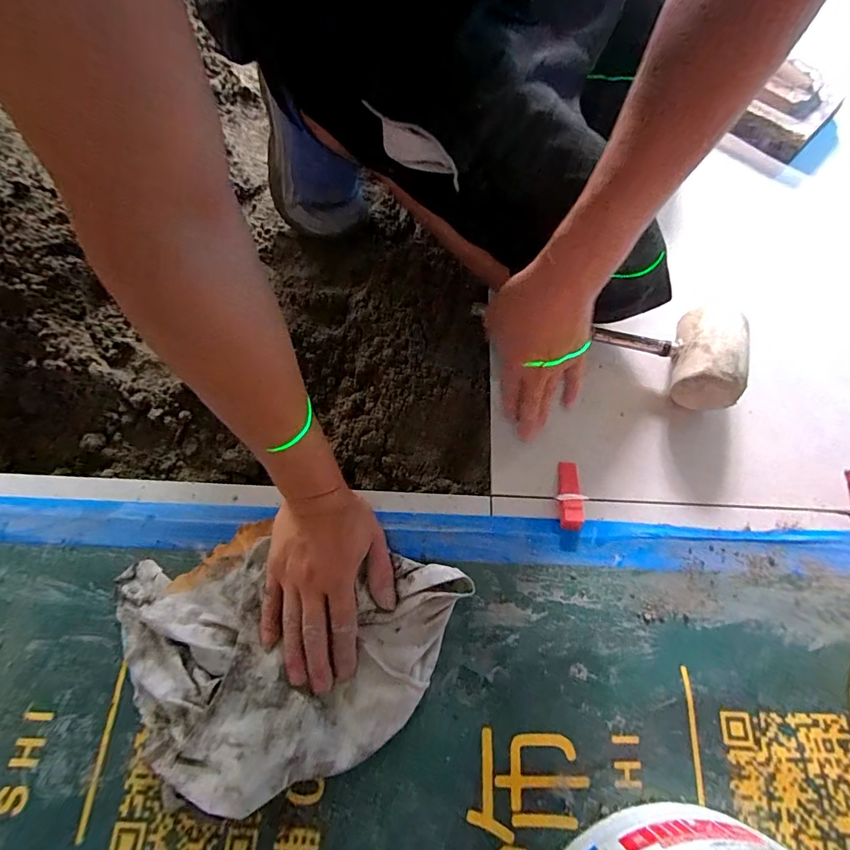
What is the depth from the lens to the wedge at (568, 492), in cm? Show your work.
Edge pixels: (567, 462), (571, 531)
Actual size parallel to the image plane ≈ 7.0 cm
Size in the image = √((571 − 567)² + (531 − 462)²) = 69 px
Focal length ≈ 430 px
Depth = focal length × actual size / size in the image = 430 × 7.0 / 69 = 43.6 cm
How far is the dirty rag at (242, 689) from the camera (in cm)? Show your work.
Edge pixels: (116, 589), (475, 589)
Actual size parallel to the image plane ≈ 30.6 cm
Size in the image = 475 − 116 = 359 px
Depth = focal length × actual size / size in the image = 430 × 30.6 / 359 = 36.7 cm
